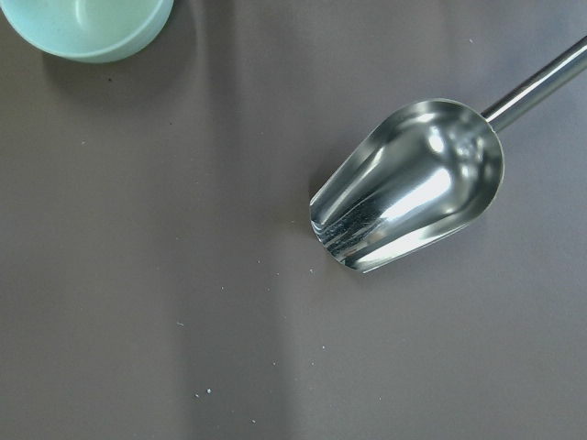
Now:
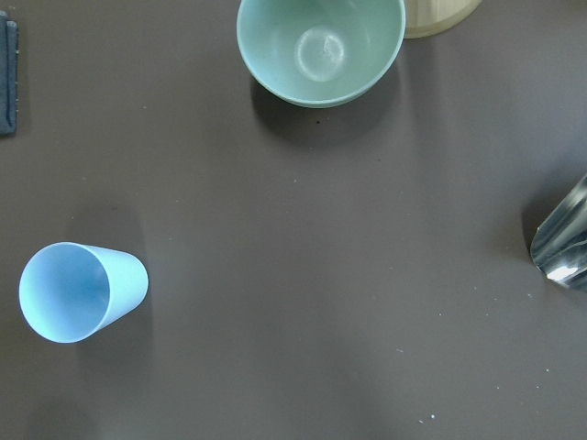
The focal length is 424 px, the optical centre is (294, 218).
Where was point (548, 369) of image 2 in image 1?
[324, 346]
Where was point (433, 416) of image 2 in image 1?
[209, 391]
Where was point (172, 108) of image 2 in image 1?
out of view
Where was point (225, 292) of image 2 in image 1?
[7, 258]
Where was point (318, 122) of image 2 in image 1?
[110, 79]
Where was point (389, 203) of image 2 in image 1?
[178, 170]
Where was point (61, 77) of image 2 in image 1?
out of view
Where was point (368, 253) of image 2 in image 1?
[154, 222]
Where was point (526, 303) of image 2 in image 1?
[308, 279]
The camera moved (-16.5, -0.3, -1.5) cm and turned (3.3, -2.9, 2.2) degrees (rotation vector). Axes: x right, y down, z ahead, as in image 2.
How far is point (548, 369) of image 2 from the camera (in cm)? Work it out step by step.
Same point in image 1: (324, 346)
Lens distortion: small
With the camera's turn undone = (324, 346) rotated by (-3.3, 2.9, -2.2) degrees = (352, 372)
Parallax in x = 352 - 548 = -196 px
Pixels from centre = 352 - 294 = 58 px
Depth = (focal length * move right - pixels from centre * move ahead) / parallax = (424 * (-16.5) - 58 * (-1.5)) / (-196) = (-6996 - (-87)) / (-196) = -6909 / (-196) = 35.2 cm
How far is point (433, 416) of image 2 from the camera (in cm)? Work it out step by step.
Same point in image 1: (209, 391)
Lens distortion: small
With the camera's turn undone = (209, 391) rotated by (-3.3, 2.9, -2.2) degrees = (236, 421)
Parallax in x = 236 - 433 = -197 px
Pixels from centre = 236 - 294 = -58 px
Depth = (focal length * move right - pixels from centre * move ahead) / parallax = (424 * (-16.5) - (-58) * (-1.5)) / (-197) = (-6996 - 87) / (-197) = -7083 / (-197) = 36.0 cm
